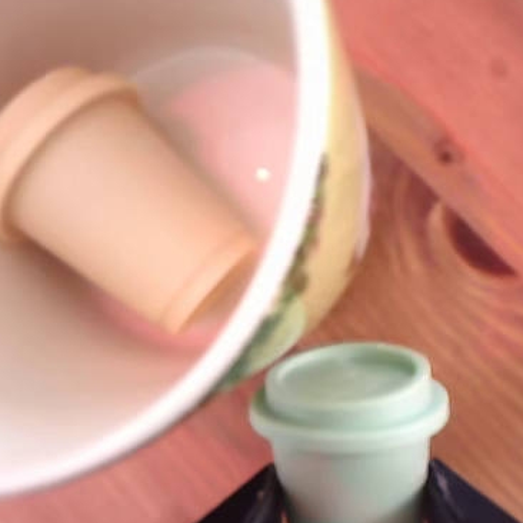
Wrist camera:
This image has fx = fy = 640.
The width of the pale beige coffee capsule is 2.9 centimetres.
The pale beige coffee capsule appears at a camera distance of 10.8 centimetres.
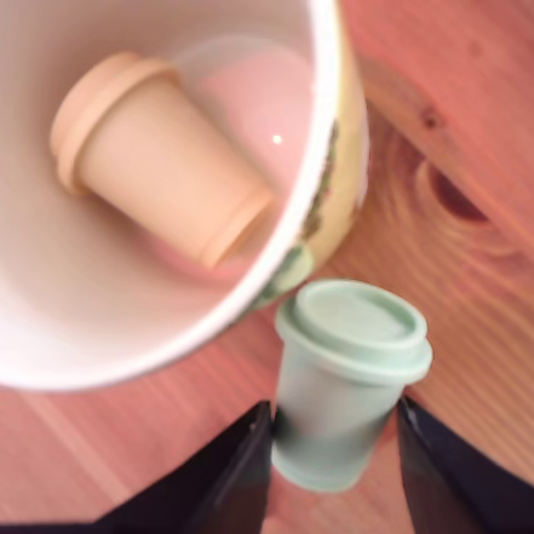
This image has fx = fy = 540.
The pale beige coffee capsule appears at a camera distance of 11.4 centimetres.
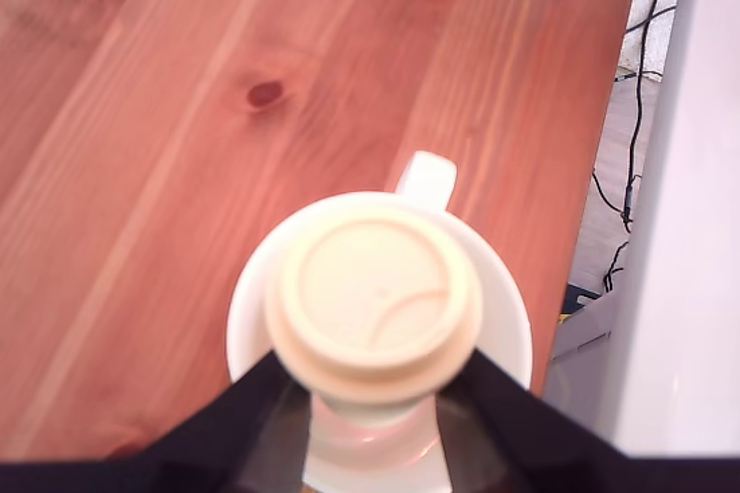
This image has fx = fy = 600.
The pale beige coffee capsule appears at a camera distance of 9.6 centimetres.
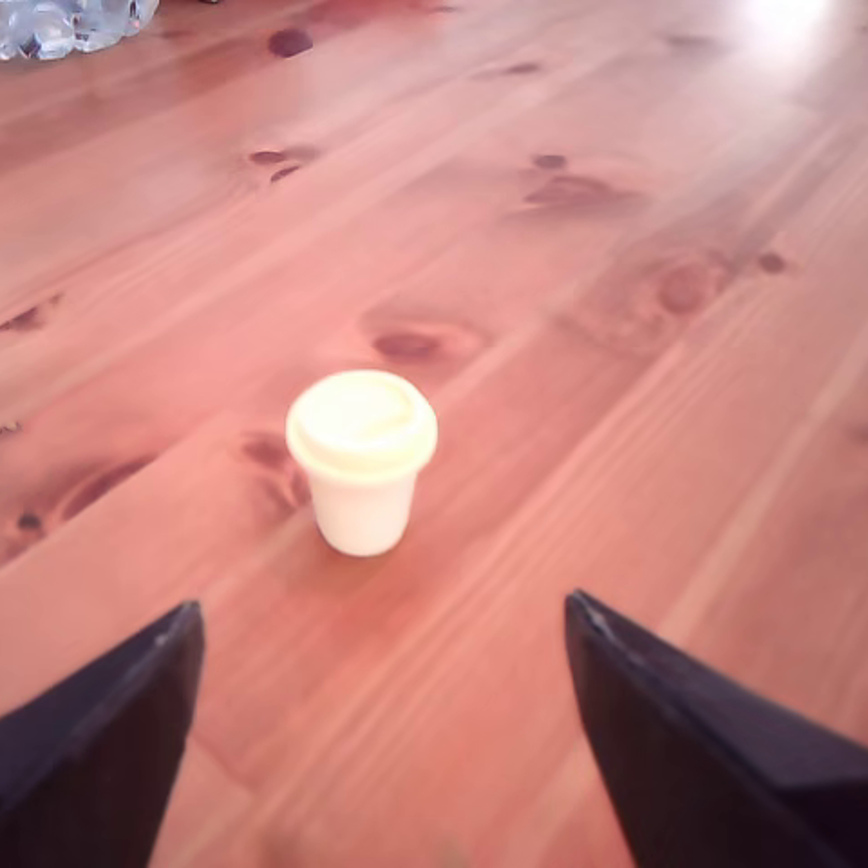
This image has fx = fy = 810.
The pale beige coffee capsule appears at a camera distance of 19.3 centimetres.
